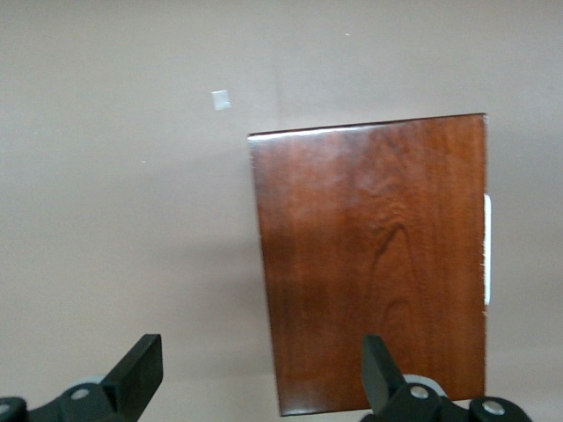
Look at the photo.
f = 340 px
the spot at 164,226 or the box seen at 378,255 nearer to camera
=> The box seen at 378,255, it seems.
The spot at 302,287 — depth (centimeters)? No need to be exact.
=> Maybe 39 cm.
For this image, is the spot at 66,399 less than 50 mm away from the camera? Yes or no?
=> No
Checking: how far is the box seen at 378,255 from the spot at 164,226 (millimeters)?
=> My estimate is 376 mm.
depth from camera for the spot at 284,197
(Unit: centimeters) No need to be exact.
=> Its depth is about 37 cm.
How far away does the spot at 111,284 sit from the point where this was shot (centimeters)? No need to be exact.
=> Somewhere near 60 cm.
